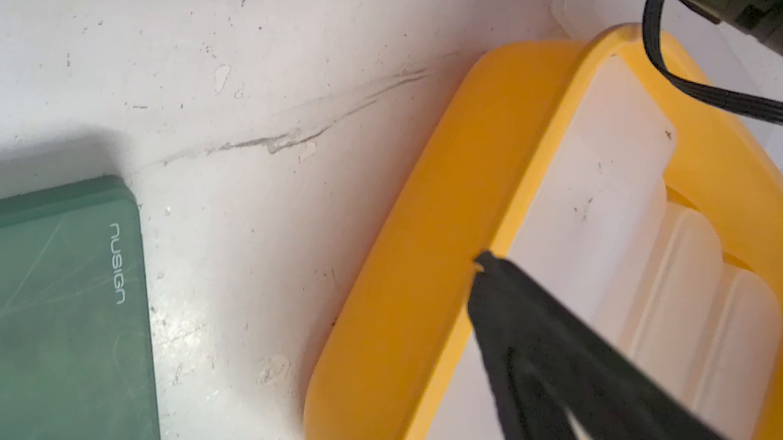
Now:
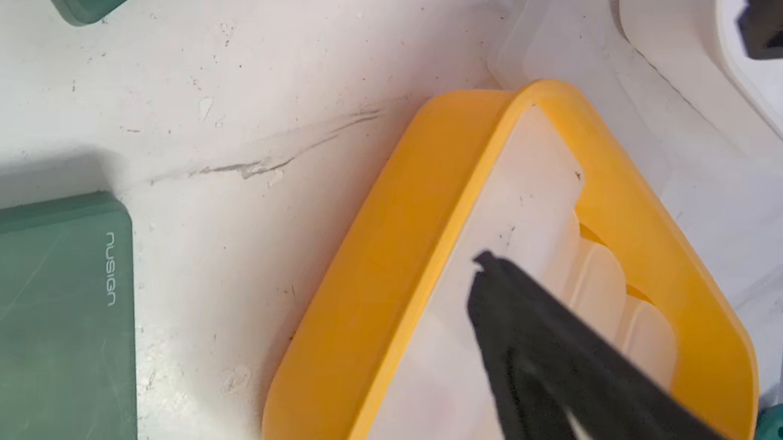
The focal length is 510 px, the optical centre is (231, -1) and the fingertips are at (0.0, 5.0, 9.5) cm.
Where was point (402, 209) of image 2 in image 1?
[456, 181]
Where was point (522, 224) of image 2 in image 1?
[601, 194]
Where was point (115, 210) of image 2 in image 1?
[120, 197]
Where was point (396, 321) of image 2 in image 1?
[456, 303]
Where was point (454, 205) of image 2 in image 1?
[522, 174]
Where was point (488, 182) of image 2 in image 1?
[560, 147]
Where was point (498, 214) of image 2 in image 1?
[572, 183]
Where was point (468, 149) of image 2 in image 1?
[535, 109]
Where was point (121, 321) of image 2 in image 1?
[134, 319]
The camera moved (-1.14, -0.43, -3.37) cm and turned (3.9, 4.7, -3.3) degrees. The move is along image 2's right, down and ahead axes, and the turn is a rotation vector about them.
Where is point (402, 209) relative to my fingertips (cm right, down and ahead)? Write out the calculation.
Same point in image 1: (456, 181)
Lens distortion: small, but non-square pixels can throw off triangulation
Estimated depth ≈ 25.6 cm
Right of the camera ≈ 8.6 cm
Down from the camera ≈ 9.9 cm
From the fingertips = (right, down, depth) − fingertips = (8.6, 9.9, 25.6) − (0.0, 5.0, 9.5) = (8.6, 4.9, 16.1) cm
Between the fingers? no
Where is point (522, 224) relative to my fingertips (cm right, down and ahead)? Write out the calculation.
Same point in image 1: (601, 194)
Lens distortion: small, but non-square pixels can throw off triangulation
Estimated depth ≈ 26.7 cm
Right of the camera ≈ 15.3 cm
Down from the camera ≈ 11.1 cm
From the fingertips = (right, down, depth) − fingertips = (15.3, 11.1, 26.7) − (0.0, 5.0, 9.5) = (15.3, 6.1, 17.2) cm
Between the fingers? no
